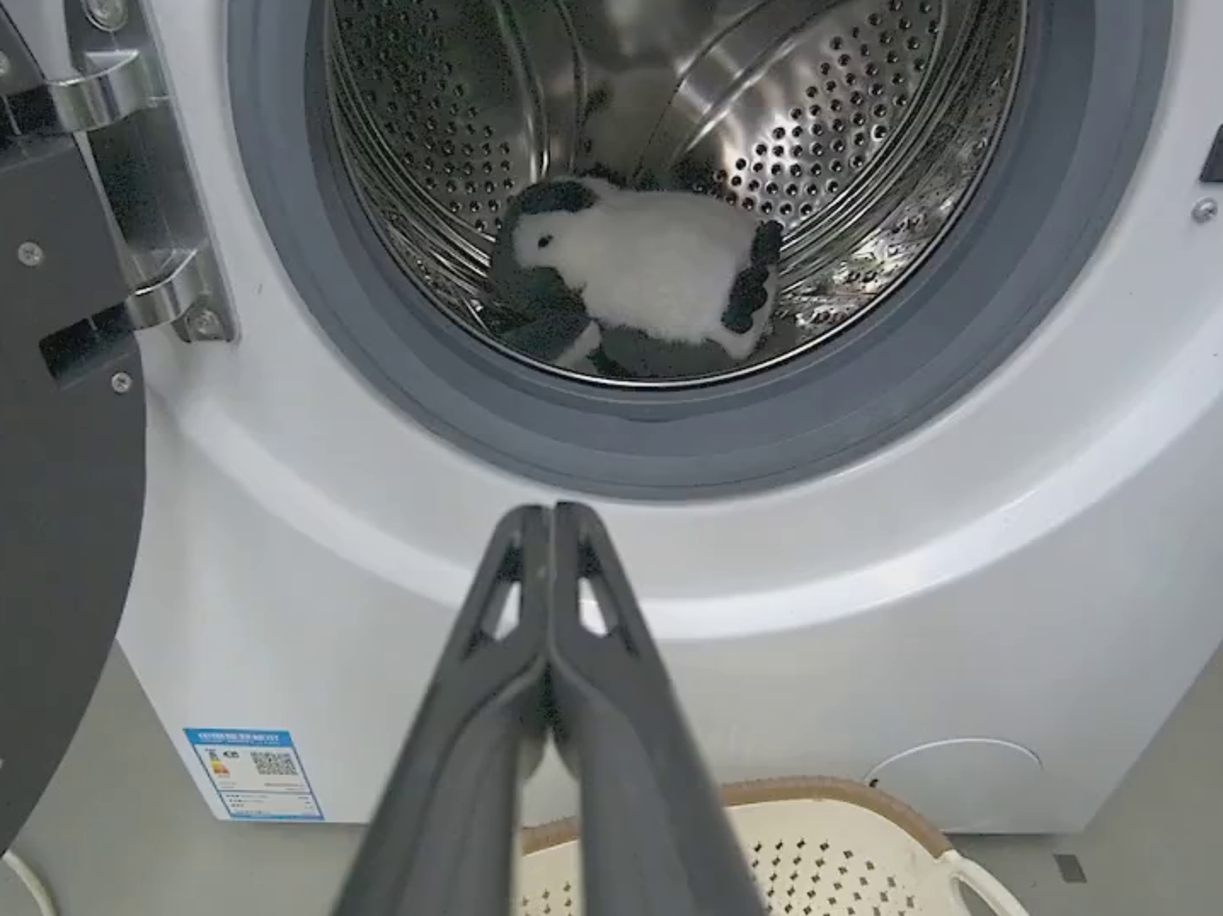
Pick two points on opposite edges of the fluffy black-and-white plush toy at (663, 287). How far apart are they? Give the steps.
True span ≈ 21.6 cm
Opposite edges: (492, 259), (773, 305)
Span in the image = √((773 − 492)² + (305 − 259)²) = 285 px
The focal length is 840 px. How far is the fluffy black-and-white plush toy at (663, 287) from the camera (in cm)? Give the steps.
Depth = focal length × true span / span in the image = 840 × 21.6 / 285 = 63.7 cm
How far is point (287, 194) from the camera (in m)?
0.344
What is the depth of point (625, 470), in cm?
42.2
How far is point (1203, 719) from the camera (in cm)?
69.4
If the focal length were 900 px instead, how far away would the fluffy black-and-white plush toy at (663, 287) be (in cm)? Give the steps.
Depth = focal length × true span / span in the image = 900 × 21.6 / 285 = 68.2 cm
